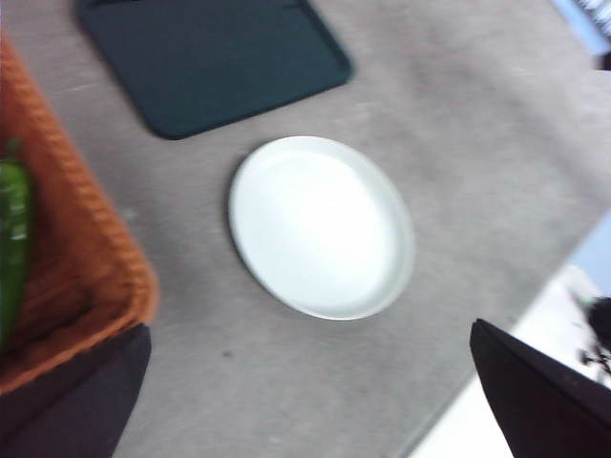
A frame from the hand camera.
Q1. How far does the brown wicker basket at pixel (92, 283) sit to either side of the jaws? Answer in a sentence.
A1. It's 6.1 inches left.

Q2. Tell me the along-axis distance from the gripper's tips to the brown wicker basket at pixel (92, 283). Tell me briefly.
A2. 6.6 inches in the pointing direction.

